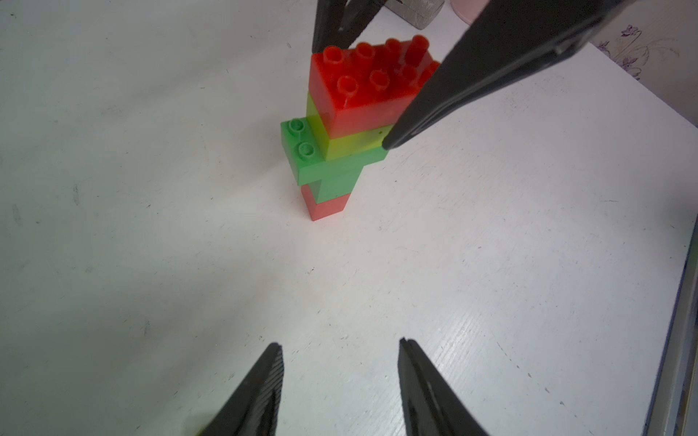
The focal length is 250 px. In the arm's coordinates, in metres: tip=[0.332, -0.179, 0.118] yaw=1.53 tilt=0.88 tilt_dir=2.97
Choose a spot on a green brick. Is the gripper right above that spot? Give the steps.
Green brick: at (311, 168)
Going straight down, the gripper lands at: (323, 338)
Error right in the image ≈ -0.018 m
Error up in the image ≈ 0.086 m
Image right, in the arm's axes = (cos(yaw), sin(yaw)) = (cos(1.53), sin(1.53)) = (0.041, 0.999)
Image up, in the arm's axes = (-sin(yaw), cos(yaw)) = (-0.999, 0.041)
Move = error right * image right + error up * image up = -0.018 * (0.041, 0.999) + 0.086 * (-0.999, 0.041) = (-0.087, -0.014) m
Target = tip + move = (0.332, -0.179) + (-0.087, -0.014) = (0.245, -0.193) m
Length of the move = sqrt((-0.087)^2 + (-0.014)^2) = 0.088 m
Lined up (within 0.02 m)? 0.088 >= 0.02, so no
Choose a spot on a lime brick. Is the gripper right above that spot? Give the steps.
Lime brick: at (362, 141)
Going straight down, the gripper lands at: (323, 338)
Error right in the image ≈ 0.010 m
Error up in the image ≈ 0.096 m
Image right, in the arm's axes = (cos(yaw), sin(yaw)) = (cos(1.53), sin(1.53)) = (0.041, 0.999)
Image up, in the arm's axes = (-sin(yaw), cos(yaw)) = (-0.999, 0.041)
Move = error right * image right + error up * image up = 0.010 * (0.041, 0.999) + 0.096 * (-0.999, 0.041) = (-0.095, 0.014) m
Target = tip + move = (0.332, -0.179) + (-0.095, 0.014) = (0.237, -0.165) m
Length of the move = sqrt((-0.095)^2 + 0.014^2) = 0.096 m
Lined up (within 0.02 m)? 0.096 >= 0.02, so no
